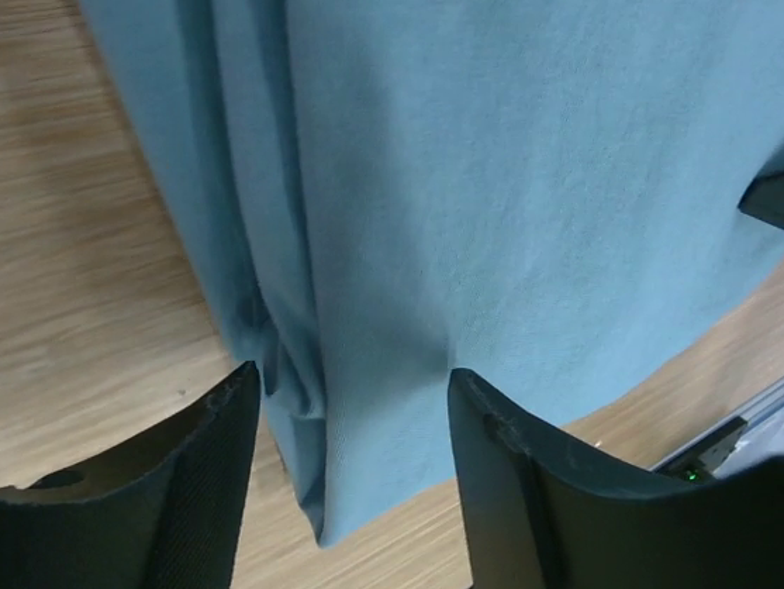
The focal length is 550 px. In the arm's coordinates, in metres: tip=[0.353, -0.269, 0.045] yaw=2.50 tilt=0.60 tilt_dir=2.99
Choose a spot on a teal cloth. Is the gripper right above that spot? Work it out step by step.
Teal cloth: at (427, 171)
Where the gripper would land: (357, 375)
Error right in the picture ≈ 0.015 m
Error up in the picture ≈ 0.056 m
Picture right, in the arm's axes = (cos(yaw), sin(yaw)) = (cos(2.50), sin(2.50)) = (-0.801, 0.598)
Picture up, in the arm's axes = (-sin(yaw), cos(yaw)) = (-0.598, -0.801)
Move = error right × picture right + error up × picture up = 0.015 × (-0.801, 0.598) + 0.056 × (-0.598, -0.801) = (-0.046, -0.036) m
New position = tip + move = (0.353, -0.269) + (-0.046, -0.036) = (0.307, -0.305) m
Length of the move = √((-0.046)² + (-0.036)²) = 0.058 m
Lined up (within 0.02 m)? 0.058 ≥ 0.02, so no
